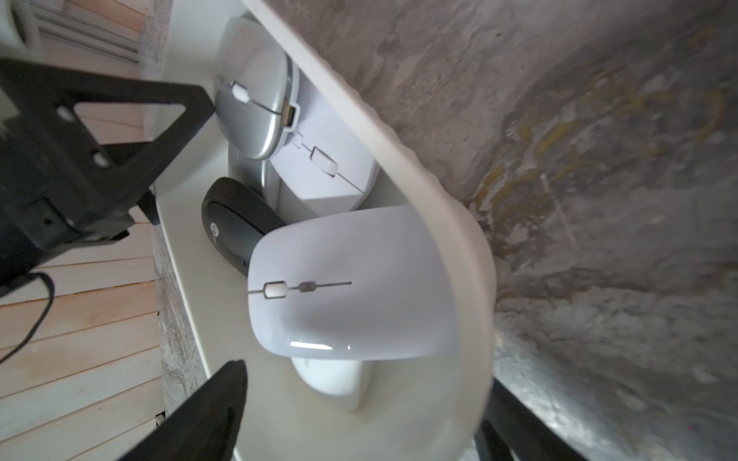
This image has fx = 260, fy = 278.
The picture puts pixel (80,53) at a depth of 49.0 cm.
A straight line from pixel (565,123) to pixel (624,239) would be 4.1 cm long.
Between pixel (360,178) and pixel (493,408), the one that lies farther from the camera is pixel (360,178).
